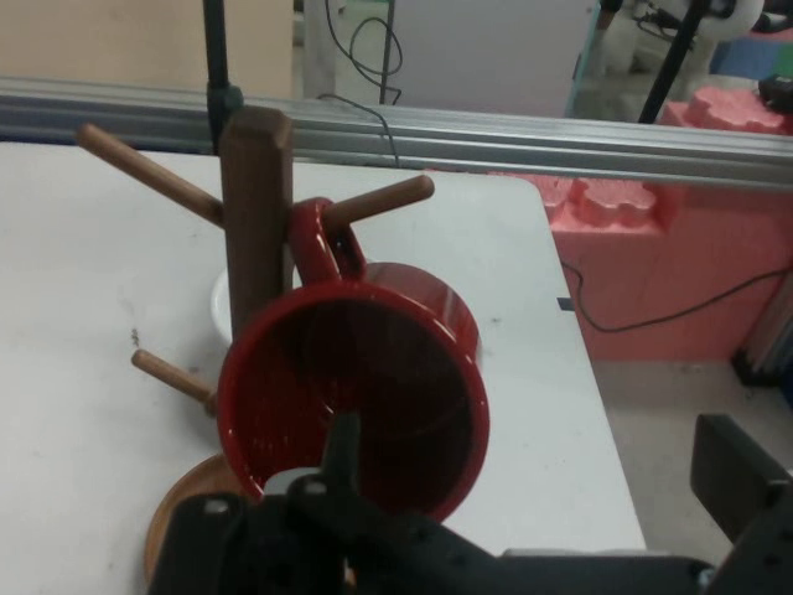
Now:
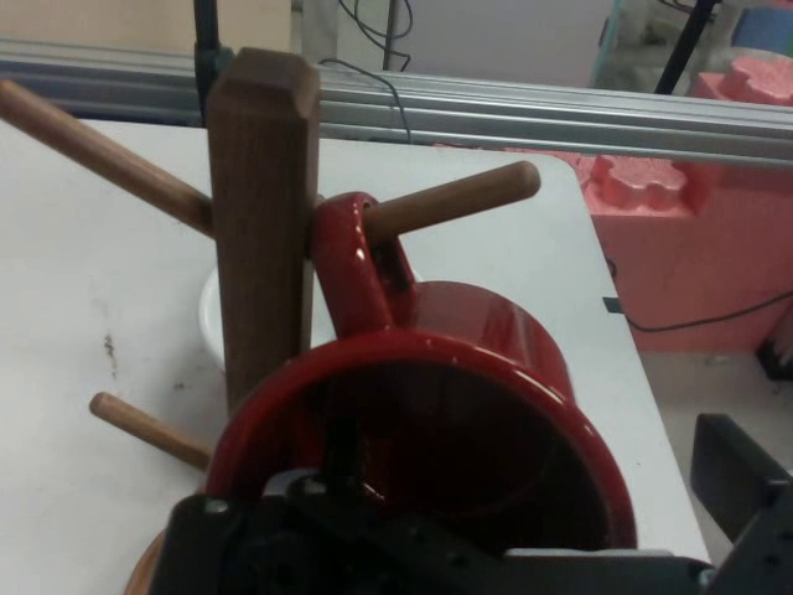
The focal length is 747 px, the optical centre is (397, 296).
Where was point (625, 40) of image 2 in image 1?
[613, 69]
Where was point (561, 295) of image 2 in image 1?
[521, 297]
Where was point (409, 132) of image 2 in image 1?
[397, 157]
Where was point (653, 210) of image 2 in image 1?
[626, 227]
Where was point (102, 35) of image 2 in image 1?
[124, 73]
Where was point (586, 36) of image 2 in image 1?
[561, 70]
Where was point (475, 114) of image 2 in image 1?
[457, 142]
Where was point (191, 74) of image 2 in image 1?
[204, 109]
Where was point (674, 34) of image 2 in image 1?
[658, 63]
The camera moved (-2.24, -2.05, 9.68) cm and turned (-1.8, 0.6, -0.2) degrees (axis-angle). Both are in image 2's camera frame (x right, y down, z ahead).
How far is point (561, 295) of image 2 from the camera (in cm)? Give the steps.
Match in image 1: (521, 297)
Lens distortion: small
Corrected for the turn = (521, 297) rotated by (1.8, -0.6, 0.2) degrees = (513, 274)
Shift in x = 513 − 561 = -48 px
Pixels from centre = 513 − 397 = 116 px
Depth = (focal length × move right − pixels from centre × move ahead) / shift = (747 × (-2.24) − 116 × 9.68) / (-48) = (-1673.28 − 1122.88) / (-48) = -2796.16 / (-48) = 58.3 cm
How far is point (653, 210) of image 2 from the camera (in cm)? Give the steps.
Match in image 1: (626, 227)
Lens distortion: small
Corrected for the turn = (626, 227) rotated by (1.8, -0.6, 0.2) degrees = (619, 204)
Shift in x = 619 − 653 = -34 px
Pixels from centre = 619 − 397 = 222 px
Depth = (focal length × move right − pixels from centre × move ahead) / shift = (747 × (-2.24) − 222 × 9.68) / (-34) = (-1673.28 − 2148.96) / (-34) = -3822.24 / (-34) = 112.4 cm
